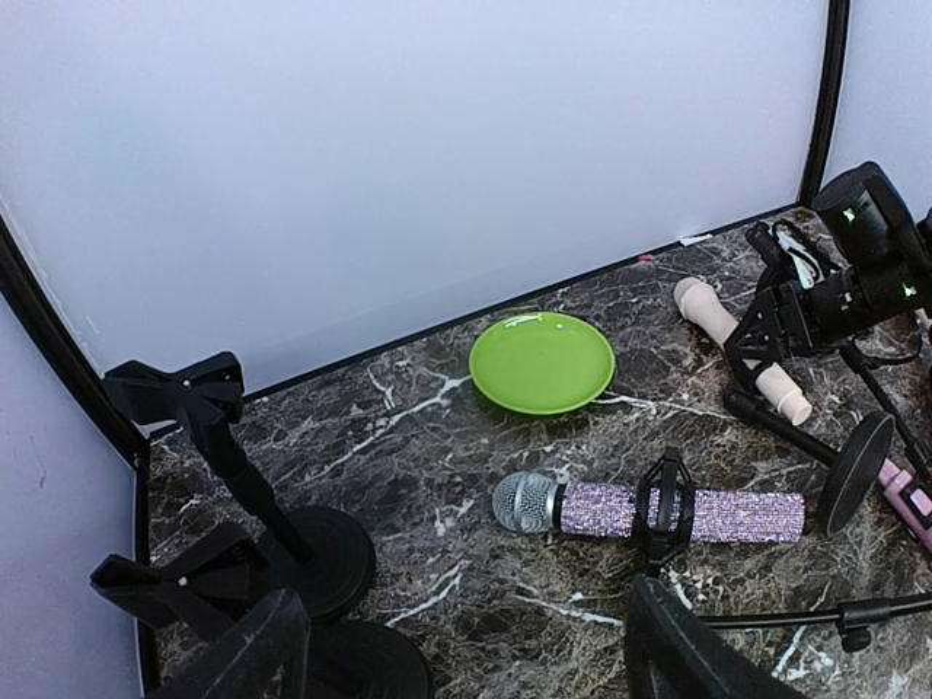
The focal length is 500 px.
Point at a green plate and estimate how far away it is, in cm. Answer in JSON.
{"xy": [542, 363], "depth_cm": 52.3}
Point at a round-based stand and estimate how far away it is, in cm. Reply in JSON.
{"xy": [335, 581], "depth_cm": 35.8}
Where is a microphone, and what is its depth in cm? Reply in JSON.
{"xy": [532, 503], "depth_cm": 35.7}
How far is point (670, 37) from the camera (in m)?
0.502
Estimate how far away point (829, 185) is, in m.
0.312
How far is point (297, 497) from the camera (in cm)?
44.0
